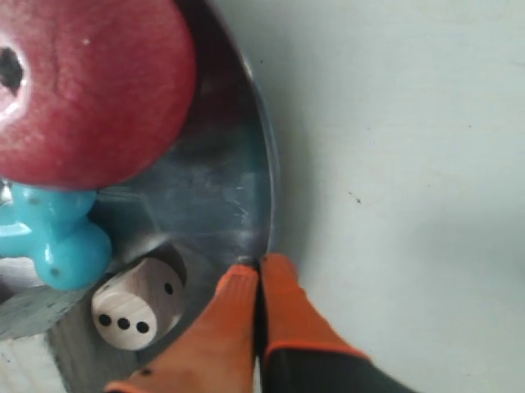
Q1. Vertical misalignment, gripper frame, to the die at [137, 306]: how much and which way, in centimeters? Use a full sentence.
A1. The up/down move of the end effector in its own frame that lines it up with the die at [137, 306] is 3.2 cm down.

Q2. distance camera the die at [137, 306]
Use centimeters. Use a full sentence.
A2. The estimated depth of the die at [137, 306] from the camera is 16.3 cm.

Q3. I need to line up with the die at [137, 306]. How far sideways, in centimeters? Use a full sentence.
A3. For the fingers to line up with the die at [137, 306], the hand should shift 4.9 cm to the left.

